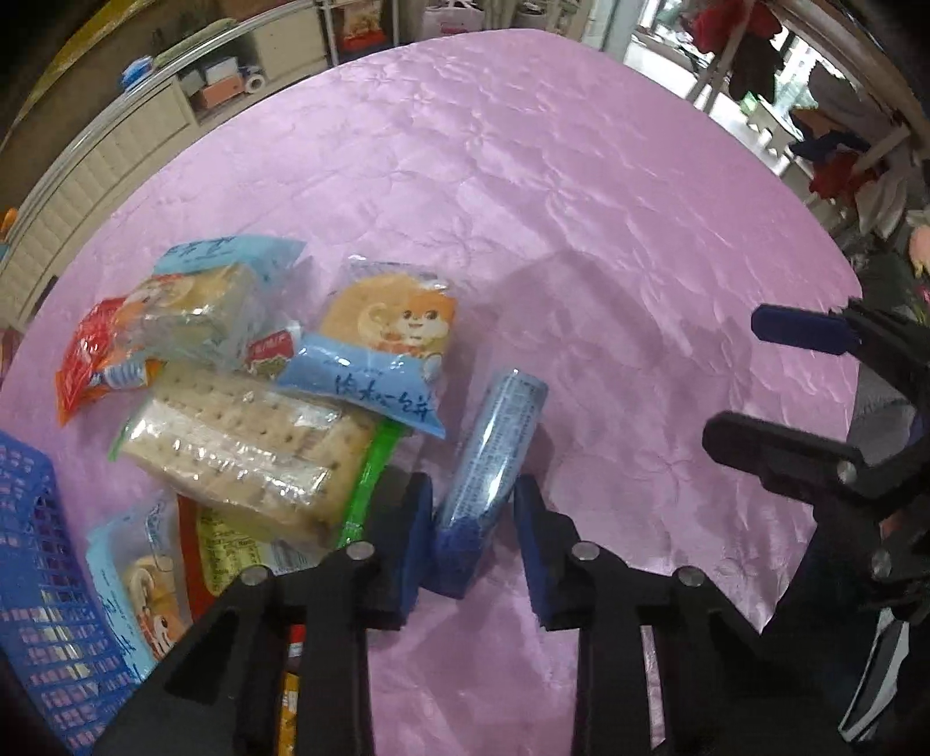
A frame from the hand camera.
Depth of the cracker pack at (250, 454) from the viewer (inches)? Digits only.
4.5
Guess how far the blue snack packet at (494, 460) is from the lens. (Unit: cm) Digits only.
11.2
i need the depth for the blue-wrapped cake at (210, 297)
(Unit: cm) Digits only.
12.1
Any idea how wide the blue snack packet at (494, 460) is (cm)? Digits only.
1.9
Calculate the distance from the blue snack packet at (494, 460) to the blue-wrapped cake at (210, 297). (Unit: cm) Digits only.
13.7
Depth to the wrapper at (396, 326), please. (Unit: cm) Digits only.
13.0
